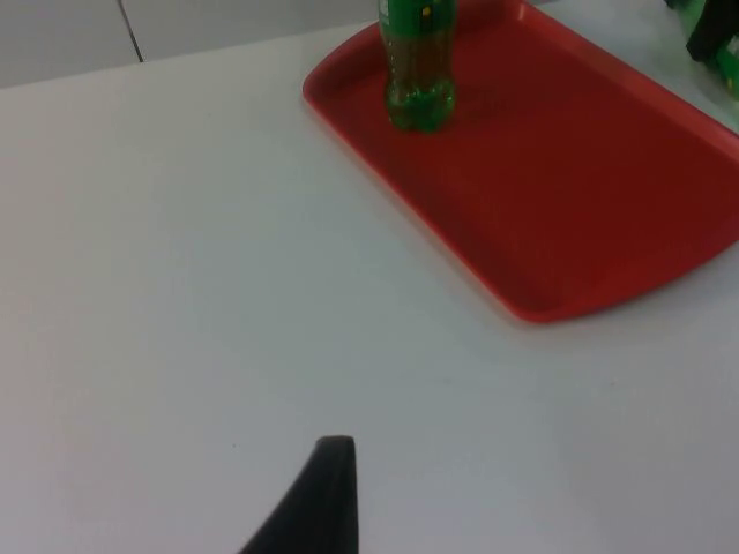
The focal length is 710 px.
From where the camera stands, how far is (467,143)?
1.978 ft

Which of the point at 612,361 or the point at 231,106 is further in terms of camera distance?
the point at 231,106

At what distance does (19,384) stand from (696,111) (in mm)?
556

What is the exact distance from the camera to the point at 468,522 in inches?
15.78

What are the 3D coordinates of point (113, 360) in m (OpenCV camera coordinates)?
(-0.177, 0.048, 0.485)

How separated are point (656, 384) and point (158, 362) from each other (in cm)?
32.5

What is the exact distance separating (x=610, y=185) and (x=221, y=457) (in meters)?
0.358

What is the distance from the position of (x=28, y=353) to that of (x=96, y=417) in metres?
0.079

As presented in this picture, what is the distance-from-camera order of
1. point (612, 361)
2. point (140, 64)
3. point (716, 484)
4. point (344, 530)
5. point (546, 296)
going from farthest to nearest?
point (140, 64), point (546, 296), point (612, 361), point (716, 484), point (344, 530)

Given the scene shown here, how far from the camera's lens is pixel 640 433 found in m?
0.428

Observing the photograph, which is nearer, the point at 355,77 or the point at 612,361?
the point at 612,361

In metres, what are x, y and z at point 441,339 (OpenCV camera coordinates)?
(0.046, 0.034, 0.479)

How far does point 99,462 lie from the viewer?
0.438m

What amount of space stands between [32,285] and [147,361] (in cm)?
12.3

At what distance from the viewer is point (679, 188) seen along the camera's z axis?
553mm

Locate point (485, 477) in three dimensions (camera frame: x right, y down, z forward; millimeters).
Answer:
(65, 110, 417)

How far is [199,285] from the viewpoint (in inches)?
20.58

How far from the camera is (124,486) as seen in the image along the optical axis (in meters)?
0.426

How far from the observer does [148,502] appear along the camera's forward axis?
1.376 feet

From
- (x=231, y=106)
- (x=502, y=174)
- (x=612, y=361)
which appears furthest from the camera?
(x=231, y=106)

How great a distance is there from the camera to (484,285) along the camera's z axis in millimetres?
491

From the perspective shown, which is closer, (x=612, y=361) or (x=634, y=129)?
(x=612, y=361)

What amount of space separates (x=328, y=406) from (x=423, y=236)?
0.161 metres
